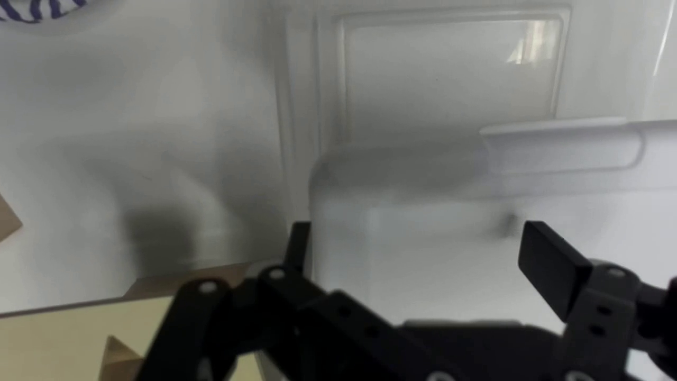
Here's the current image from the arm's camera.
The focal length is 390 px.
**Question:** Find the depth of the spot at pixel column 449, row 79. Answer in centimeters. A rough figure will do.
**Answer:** Around 26 centimetres.

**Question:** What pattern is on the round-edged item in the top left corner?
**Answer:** Dark blue and white stripes

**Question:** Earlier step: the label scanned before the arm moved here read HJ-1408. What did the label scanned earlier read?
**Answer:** The label scanned earlier read HJ-1408.

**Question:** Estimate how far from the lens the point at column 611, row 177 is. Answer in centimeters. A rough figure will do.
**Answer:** That's 15 centimetres.

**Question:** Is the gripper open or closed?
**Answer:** The gripper is open.

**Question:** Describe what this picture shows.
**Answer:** A black gripper is in front of a whitish, translucent plastic object with rounded edges on a pale surface, with a cream and brown patterned item at the lower left.

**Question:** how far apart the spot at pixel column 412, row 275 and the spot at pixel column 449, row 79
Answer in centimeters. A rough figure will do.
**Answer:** My estimate is 15 centimetres.

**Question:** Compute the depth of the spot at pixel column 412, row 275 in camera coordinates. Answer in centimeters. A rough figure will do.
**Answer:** 17 centimetres.

